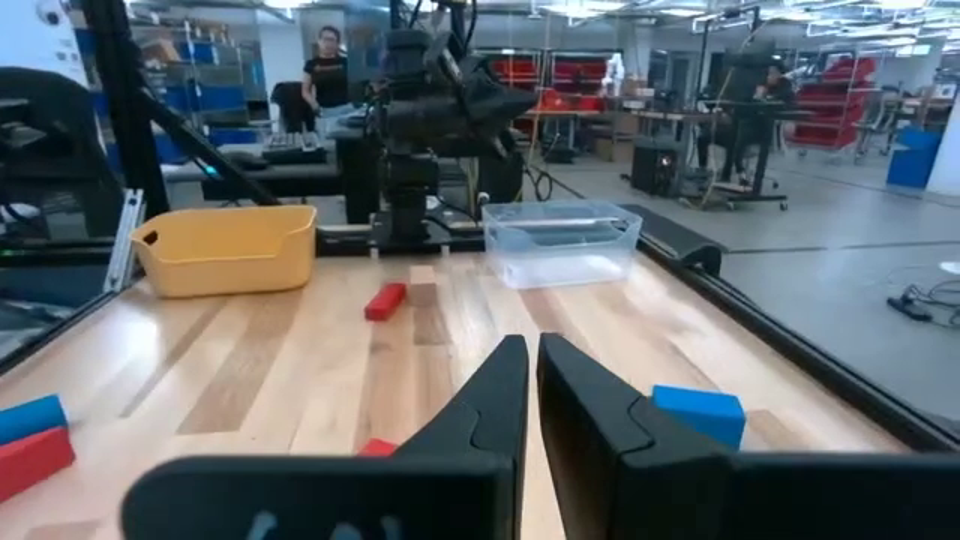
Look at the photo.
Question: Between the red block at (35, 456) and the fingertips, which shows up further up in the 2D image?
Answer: The fingertips.

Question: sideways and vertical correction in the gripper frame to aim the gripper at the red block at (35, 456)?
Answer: Left 30.1 centimetres, then down 16.4 centimetres.

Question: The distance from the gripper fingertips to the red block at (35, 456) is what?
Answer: Approximately 37.6 centimetres.

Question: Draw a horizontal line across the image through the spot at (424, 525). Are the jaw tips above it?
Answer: Yes.

